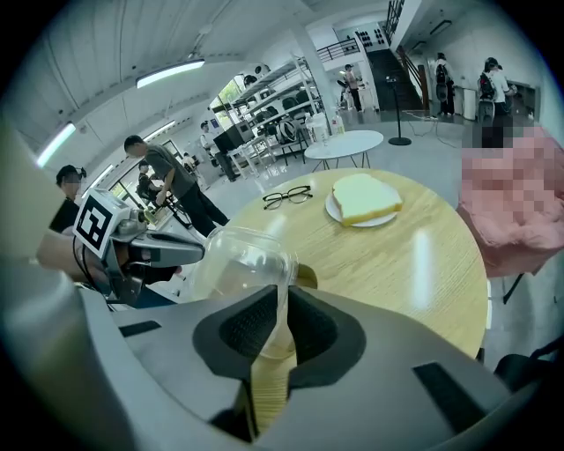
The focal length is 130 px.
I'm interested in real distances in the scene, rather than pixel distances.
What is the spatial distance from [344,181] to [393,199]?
118mm

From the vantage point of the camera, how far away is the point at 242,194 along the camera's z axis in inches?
108.34

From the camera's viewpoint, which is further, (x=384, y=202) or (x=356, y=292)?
(x=384, y=202)

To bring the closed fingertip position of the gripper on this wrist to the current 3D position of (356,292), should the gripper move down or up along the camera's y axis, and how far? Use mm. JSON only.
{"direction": "down", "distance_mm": 44}

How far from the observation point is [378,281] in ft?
0.508

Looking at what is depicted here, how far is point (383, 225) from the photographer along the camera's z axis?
0.677 feet

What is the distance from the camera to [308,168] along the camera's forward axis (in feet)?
7.223

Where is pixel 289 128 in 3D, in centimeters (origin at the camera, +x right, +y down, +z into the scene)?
(11.4, -165.4, 208.9)

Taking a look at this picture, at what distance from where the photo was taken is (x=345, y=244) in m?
0.216

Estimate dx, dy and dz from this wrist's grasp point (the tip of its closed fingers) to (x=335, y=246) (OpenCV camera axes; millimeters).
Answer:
(98, -10, 116)

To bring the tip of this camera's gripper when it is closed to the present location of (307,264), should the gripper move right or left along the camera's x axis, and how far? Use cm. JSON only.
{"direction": "right", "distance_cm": 4.9}

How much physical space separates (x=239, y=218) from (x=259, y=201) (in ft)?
0.290

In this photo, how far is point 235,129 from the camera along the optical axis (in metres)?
2.438

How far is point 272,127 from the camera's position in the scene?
2760 mm

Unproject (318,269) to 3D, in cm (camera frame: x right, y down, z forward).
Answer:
(5.7, 7.7, 20.6)

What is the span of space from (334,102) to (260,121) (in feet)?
5.681

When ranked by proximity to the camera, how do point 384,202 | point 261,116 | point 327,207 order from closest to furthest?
point 384,202 < point 327,207 < point 261,116

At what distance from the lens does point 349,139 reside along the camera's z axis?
2.323 feet

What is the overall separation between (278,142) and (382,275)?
272.5cm

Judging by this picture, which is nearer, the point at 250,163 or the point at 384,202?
the point at 384,202

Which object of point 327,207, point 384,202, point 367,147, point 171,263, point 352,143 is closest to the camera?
point 171,263

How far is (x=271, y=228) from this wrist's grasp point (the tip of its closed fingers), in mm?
220

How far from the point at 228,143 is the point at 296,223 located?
3.319m

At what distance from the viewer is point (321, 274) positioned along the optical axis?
7.77 inches

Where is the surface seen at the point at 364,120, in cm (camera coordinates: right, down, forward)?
(187.6, -233.8, 236.4)

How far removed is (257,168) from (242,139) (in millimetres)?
1047
